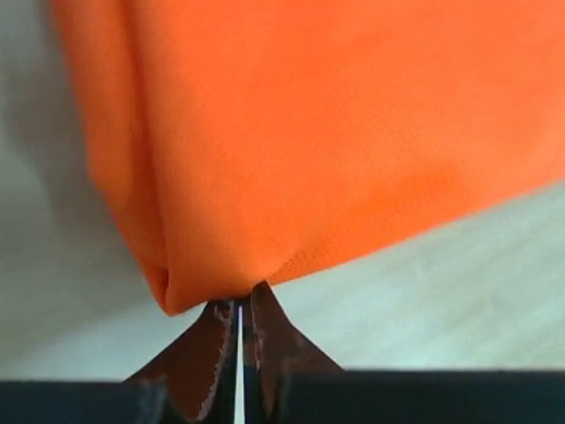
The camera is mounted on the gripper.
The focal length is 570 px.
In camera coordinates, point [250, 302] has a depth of 120mm.
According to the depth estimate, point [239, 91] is 142mm from the camera.
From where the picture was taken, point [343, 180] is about 165mm away.
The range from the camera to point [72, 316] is 140mm.
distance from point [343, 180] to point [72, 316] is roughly 83mm
